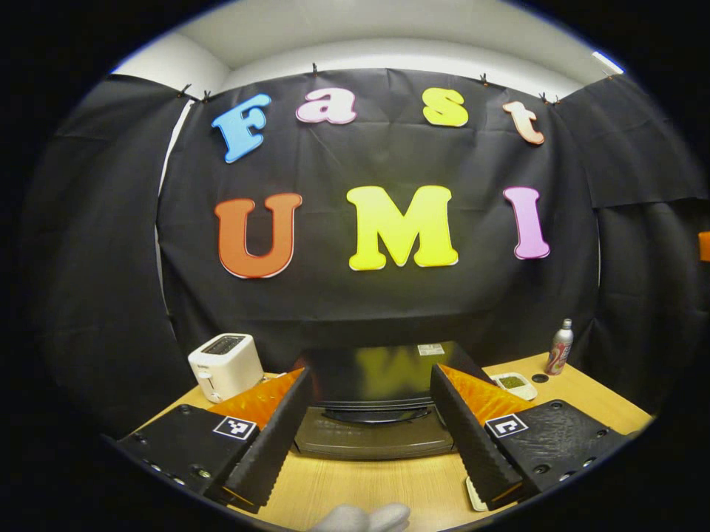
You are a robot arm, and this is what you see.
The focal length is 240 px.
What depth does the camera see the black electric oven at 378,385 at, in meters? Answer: 0.276
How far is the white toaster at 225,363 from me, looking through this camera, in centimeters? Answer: 40.7
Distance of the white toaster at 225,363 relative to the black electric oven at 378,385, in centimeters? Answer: 33.8
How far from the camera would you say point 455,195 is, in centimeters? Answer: 66.6
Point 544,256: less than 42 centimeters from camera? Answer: No.
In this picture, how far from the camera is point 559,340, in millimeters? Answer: 376
